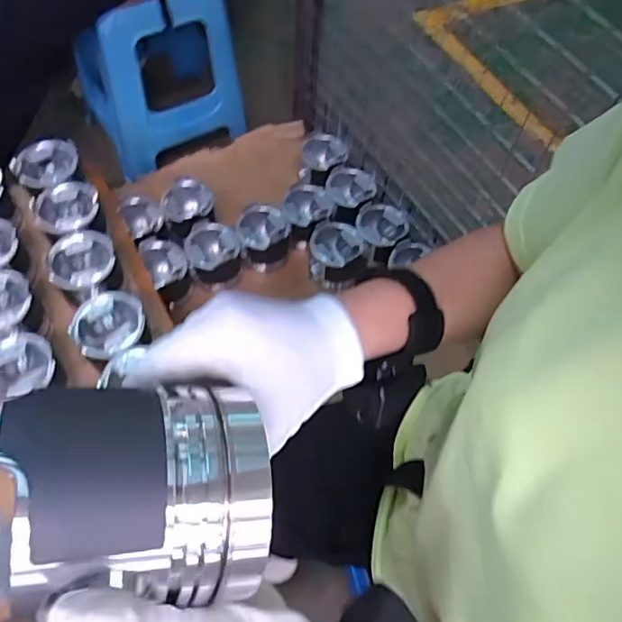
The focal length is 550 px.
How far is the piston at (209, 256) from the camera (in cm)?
100.2
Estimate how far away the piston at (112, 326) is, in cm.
78.0
